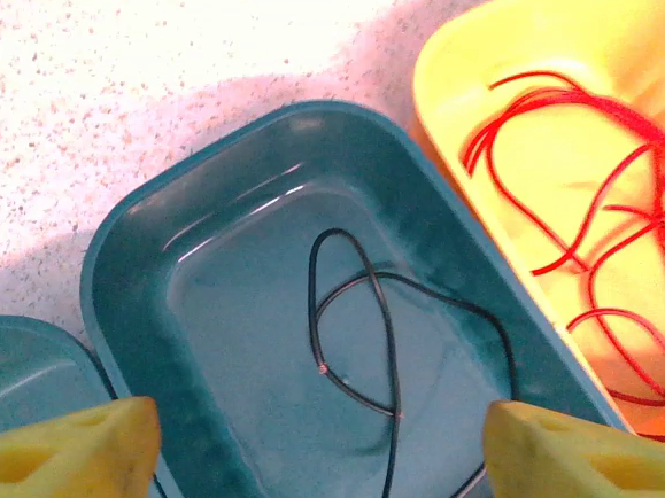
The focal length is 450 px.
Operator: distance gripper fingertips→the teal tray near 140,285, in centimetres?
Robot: About 16.5 centimetres.
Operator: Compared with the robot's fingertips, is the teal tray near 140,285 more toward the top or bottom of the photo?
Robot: Top.
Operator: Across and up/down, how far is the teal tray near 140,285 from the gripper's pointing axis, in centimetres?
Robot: 9.3 centimetres left; 4.3 centimetres down.
